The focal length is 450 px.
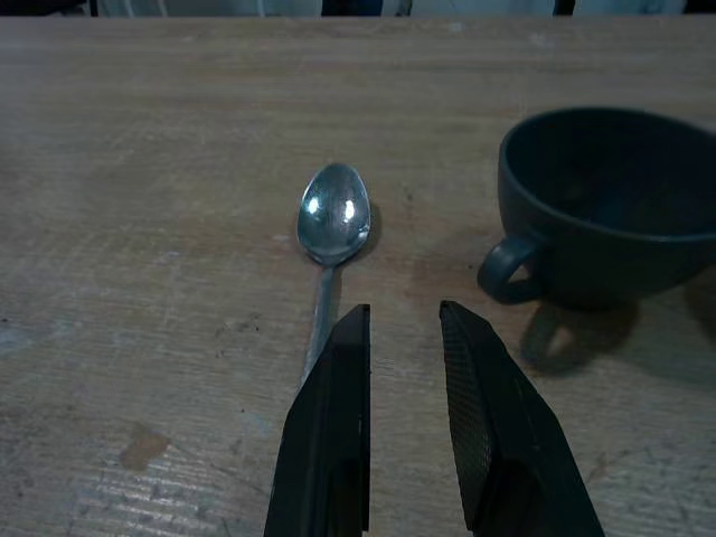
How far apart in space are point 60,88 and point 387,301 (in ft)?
1.347

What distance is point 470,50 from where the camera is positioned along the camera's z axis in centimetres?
43.6

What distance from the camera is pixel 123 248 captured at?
0.831 feet

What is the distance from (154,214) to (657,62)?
1.397 feet

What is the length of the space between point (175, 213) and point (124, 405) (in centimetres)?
12.9

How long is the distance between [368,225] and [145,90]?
0.302 m

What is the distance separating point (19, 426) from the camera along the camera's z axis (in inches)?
7.04

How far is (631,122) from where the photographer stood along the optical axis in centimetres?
20.0

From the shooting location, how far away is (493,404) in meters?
0.072

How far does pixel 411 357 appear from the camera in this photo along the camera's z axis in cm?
19.0

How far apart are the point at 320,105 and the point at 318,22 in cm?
21.6

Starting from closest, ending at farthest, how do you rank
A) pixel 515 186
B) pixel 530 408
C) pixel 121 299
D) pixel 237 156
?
1. pixel 530 408
2. pixel 515 186
3. pixel 121 299
4. pixel 237 156

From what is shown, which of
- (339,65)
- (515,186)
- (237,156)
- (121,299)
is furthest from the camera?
(339,65)

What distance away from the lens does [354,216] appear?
233 millimetres

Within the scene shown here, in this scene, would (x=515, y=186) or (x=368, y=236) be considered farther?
(x=368, y=236)

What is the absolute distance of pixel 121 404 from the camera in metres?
0.183

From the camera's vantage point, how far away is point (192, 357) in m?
0.197

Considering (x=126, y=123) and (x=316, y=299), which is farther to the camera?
(x=126, y=123)

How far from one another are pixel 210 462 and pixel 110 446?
41 millimetres

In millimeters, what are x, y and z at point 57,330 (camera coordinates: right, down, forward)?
(-144, 31, 213)

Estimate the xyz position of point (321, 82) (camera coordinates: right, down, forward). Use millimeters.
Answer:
(-35, -164, 403)

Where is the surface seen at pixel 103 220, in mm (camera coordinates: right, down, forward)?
(-157, -27, 273)
